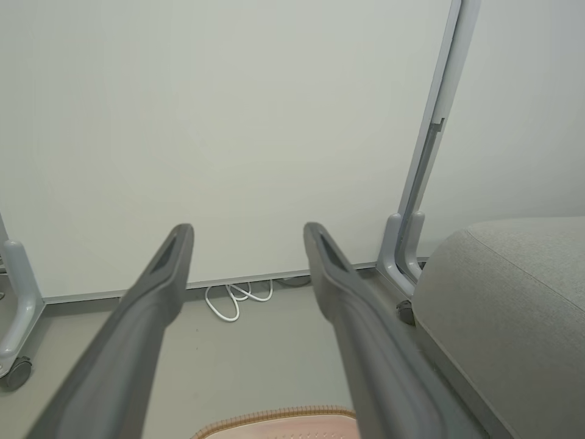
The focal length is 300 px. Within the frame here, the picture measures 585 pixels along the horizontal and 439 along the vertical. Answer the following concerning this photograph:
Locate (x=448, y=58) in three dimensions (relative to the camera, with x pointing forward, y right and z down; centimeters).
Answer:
(72.8, 36.9, -38.2)

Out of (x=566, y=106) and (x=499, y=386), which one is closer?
(x=499, y=386)

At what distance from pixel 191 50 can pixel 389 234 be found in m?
0.71

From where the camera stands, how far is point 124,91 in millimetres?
531

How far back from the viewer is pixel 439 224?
38.45 inches

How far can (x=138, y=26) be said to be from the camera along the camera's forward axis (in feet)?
1.62

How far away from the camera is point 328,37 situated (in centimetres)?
60.9

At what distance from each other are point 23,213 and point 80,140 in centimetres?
21.4

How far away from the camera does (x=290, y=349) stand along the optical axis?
0.73 m

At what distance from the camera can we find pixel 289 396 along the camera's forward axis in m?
0.63

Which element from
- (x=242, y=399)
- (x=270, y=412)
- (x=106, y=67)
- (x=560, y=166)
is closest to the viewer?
(x=270, y=412)

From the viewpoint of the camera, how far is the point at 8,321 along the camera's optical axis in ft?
2.27

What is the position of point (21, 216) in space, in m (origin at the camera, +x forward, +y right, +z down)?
(0.569, -0.582, -0.006)

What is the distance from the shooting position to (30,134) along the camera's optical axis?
20.05 inches

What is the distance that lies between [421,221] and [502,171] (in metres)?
0.28

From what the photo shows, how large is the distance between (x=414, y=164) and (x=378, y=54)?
1.005 feet

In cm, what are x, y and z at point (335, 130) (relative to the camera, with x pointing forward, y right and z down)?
(71.3, 10.1, -21.1)

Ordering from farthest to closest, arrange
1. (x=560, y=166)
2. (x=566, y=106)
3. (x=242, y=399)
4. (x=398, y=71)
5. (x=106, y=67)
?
(x=560, y=166), (x=566, y=106), (x=398, y=71), (x=242, y=399), (x=106, y=67)

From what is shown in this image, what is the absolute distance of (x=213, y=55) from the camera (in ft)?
1.82

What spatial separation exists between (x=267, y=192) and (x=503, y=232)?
0.48 meters

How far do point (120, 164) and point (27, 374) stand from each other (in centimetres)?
49.2

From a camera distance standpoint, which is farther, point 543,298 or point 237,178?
point 237,178

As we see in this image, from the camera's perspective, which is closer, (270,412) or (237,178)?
(270,412)
